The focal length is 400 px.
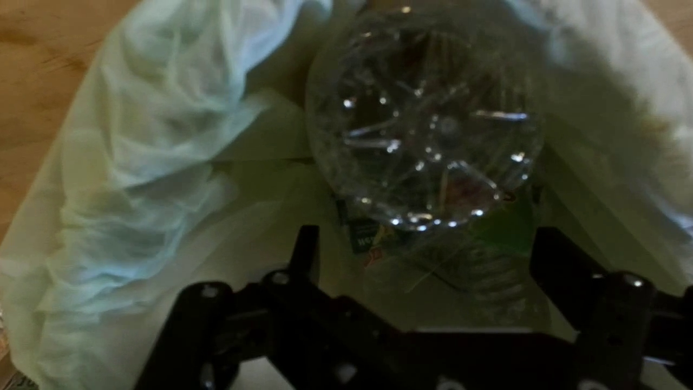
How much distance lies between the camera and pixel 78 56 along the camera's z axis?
0.985 ft

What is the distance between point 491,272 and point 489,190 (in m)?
0.17

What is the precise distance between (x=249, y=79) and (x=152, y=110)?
0.91 inches

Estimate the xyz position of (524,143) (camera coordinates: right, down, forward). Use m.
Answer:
(0.045, -0.014, 0.102)

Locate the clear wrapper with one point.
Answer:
(504, 225)

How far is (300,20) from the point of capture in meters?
0.08

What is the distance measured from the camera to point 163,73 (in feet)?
0.26

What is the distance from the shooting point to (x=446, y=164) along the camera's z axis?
0.10m

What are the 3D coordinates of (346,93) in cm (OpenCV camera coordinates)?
(-0.1, -2.5, 9.7)

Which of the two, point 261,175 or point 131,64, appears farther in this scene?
point 261,175

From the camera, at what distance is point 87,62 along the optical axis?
0.30m

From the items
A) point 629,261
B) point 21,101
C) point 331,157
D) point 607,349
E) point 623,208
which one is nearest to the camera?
point 607,349

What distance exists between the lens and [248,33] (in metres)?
0.08

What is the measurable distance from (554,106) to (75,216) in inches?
4.78

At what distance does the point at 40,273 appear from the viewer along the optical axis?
0.10 metres

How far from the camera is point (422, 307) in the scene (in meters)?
0.25

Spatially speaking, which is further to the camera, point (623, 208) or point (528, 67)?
point (623, 208)
